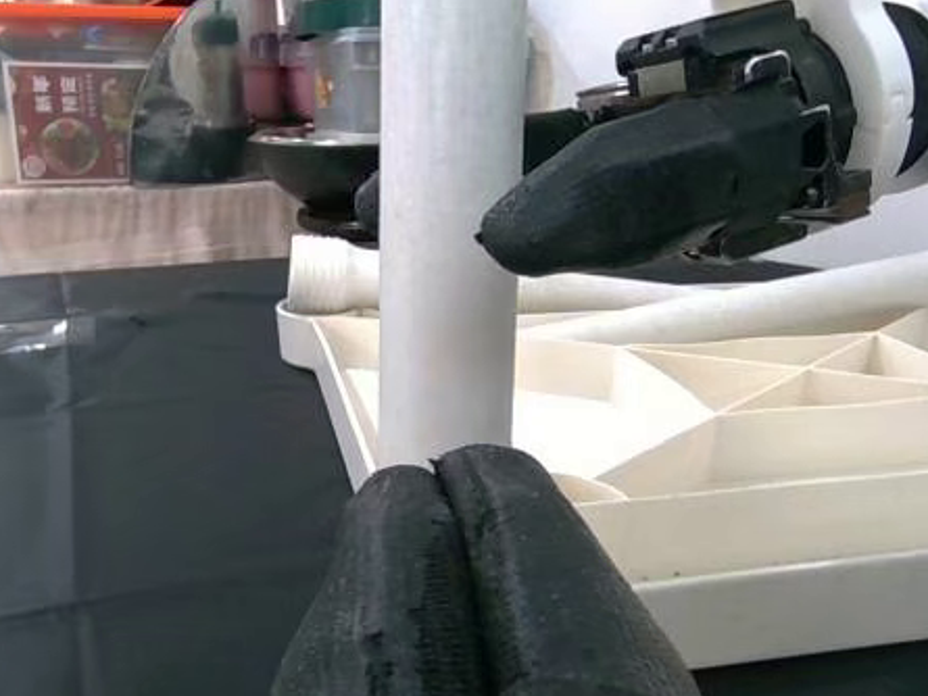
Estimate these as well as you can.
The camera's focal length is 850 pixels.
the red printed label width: 15.4 cm
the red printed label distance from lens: 118.7 cm
